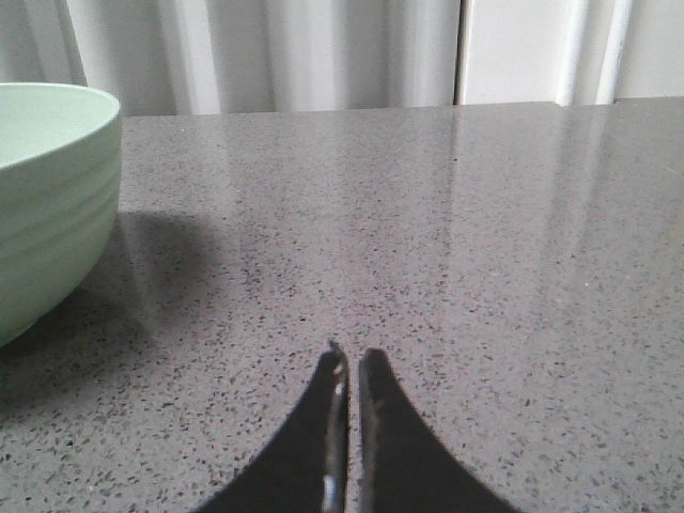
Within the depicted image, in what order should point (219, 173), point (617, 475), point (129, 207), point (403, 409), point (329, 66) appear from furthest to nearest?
point (329, 66) → point (219, 173) → point (129, 207) → point (617, 475) → point (403, 409)

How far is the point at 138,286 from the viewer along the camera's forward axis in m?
0.29

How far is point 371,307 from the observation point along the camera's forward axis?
0.887 ft

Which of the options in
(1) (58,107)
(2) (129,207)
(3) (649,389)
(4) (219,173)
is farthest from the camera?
(4) (219,173)

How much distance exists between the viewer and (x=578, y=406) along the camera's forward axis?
0.21 m

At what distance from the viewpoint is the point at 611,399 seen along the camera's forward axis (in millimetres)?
211

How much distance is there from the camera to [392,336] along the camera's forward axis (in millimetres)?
249

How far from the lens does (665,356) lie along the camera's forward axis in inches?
9.16

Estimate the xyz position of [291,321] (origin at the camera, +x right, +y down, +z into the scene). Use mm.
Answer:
(-28, 38, 262)

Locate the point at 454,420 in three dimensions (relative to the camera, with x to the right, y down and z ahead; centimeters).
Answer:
(4.2, 6.7, 20.2)

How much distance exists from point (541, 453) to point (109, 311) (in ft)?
0.70

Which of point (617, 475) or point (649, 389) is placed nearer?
point (617, 475)

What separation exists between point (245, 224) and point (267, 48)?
0.36 meters

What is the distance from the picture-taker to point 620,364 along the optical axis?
0.23 meters

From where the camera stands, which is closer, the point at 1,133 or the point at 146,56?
the point at 1,133

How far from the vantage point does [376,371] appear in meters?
0.10

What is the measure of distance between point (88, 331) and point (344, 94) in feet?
1.54

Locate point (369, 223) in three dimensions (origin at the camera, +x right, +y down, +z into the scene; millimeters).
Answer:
(16, -15, 358)

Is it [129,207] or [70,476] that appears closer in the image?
[70,476]

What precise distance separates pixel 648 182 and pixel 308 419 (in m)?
0.42

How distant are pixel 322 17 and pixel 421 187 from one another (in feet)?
1.00

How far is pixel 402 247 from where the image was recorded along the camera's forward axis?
327 mm

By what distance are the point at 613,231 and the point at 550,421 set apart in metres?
0.18
